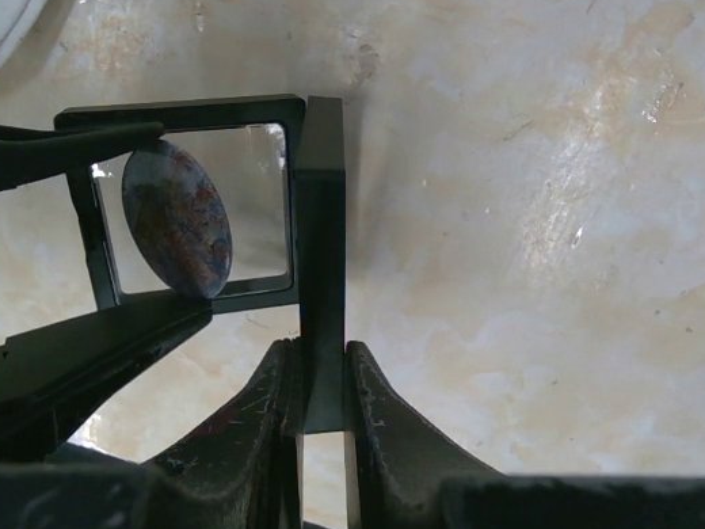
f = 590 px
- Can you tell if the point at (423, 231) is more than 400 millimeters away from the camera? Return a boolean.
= false
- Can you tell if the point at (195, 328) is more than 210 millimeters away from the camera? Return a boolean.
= false
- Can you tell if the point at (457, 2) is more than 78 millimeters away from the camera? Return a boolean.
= true
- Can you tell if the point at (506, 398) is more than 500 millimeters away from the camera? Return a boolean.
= false
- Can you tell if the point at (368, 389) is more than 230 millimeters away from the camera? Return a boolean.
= false
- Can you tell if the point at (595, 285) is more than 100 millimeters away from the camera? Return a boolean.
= true
